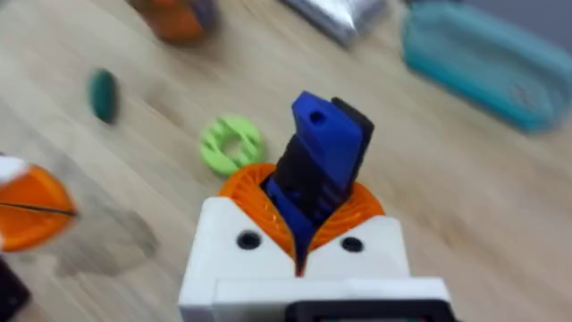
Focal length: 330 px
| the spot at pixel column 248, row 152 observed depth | 46 centimeters |
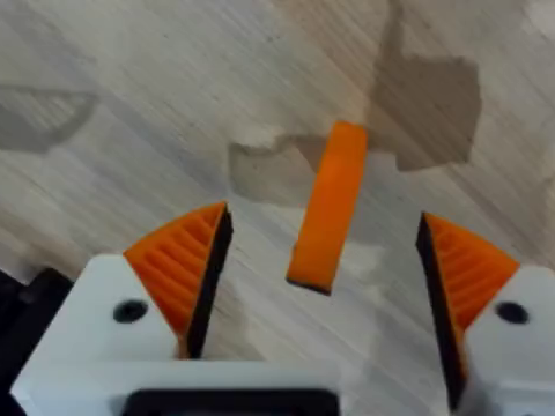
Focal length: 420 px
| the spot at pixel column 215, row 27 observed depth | 22 centimeters |
